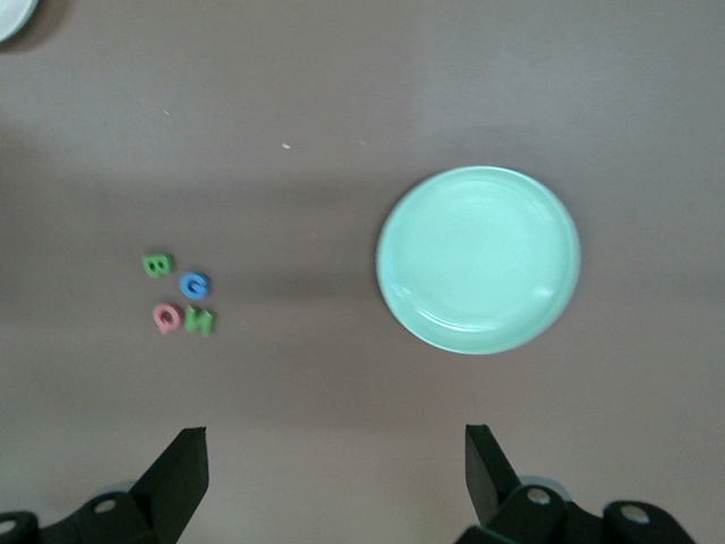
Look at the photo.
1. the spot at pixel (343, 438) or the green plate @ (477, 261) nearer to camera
The green plate @ (477, 261)
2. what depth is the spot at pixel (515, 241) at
45.4 cm
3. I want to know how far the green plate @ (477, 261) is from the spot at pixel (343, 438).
27.9 cm
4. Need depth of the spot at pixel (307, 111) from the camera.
44.7 cm
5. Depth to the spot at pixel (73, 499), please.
64.0 cm
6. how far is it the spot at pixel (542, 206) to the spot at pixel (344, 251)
20.8 cm
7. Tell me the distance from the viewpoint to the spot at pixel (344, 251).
48.3 cm
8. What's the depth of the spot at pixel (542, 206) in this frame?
43.5 cm
